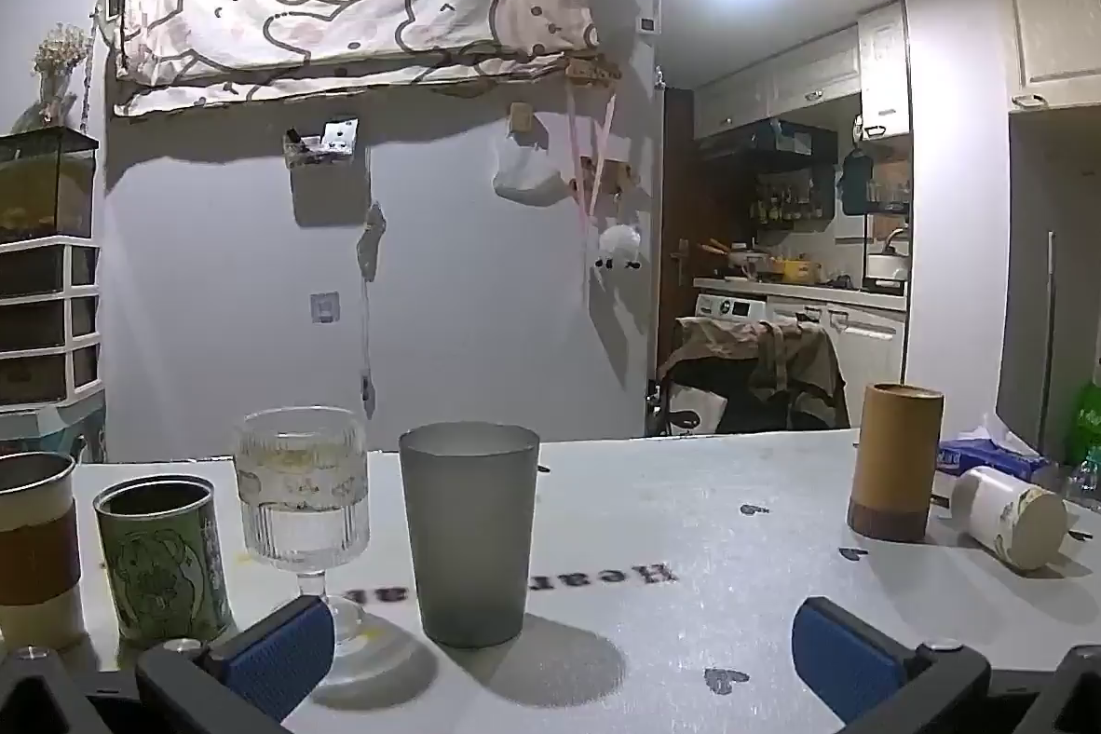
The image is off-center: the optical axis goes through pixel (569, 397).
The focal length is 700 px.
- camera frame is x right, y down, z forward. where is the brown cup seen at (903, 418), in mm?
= (264, -17, 495)
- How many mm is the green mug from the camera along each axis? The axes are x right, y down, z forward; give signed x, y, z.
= (-210, 45, 316)
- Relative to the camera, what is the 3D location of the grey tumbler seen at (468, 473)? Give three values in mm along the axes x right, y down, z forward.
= (-46, 16, 340)
